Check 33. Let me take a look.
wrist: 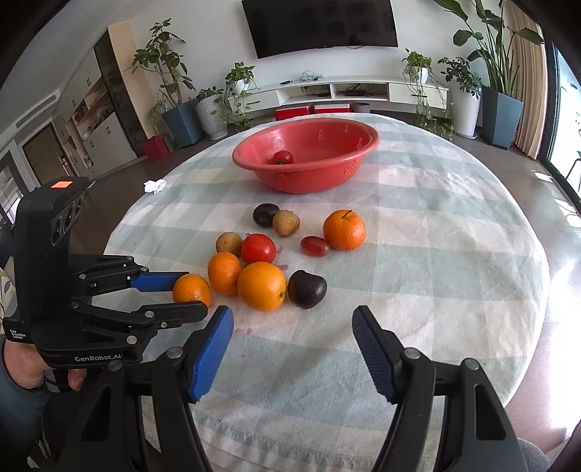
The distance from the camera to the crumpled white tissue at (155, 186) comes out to 14.7 inches.
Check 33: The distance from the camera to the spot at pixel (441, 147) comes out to 12.4 inches.
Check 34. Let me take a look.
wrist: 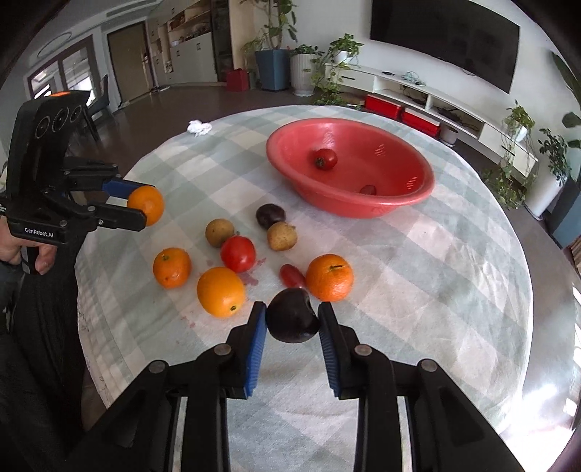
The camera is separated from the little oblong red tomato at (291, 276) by 7.2 inches.
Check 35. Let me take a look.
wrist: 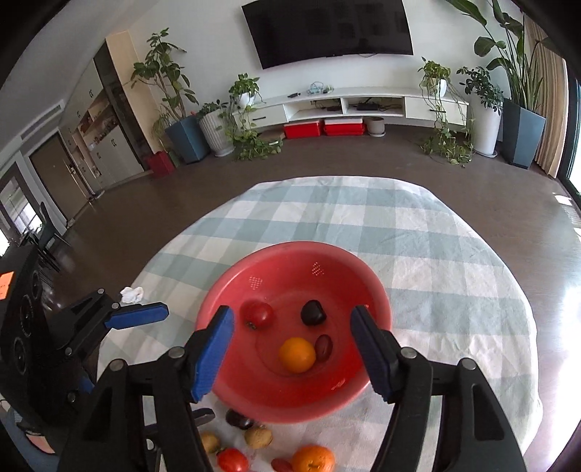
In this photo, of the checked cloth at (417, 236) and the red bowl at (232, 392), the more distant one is the checked cloth.
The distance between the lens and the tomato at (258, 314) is 9.7 inches.
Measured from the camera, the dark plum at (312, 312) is 9.3 inches away.
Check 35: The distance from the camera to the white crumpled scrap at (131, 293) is 12.9 inches.
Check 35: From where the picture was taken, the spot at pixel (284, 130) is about 74.9 inches away.
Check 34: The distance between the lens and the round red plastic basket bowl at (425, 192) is 7.1 inches.
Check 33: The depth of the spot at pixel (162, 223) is 11.8 inches.
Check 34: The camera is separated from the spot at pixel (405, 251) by 8.3 inches.
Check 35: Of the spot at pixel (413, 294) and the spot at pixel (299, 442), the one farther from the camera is the spot at pixel (413, 294).
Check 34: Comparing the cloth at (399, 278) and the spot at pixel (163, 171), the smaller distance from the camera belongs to the cloth at (399, 278).
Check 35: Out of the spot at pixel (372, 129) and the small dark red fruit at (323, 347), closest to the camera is the small dark red fruit at (323, 347).
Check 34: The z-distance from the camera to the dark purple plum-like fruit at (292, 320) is 4.3 inches.
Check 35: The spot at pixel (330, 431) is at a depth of 6.4 inches.
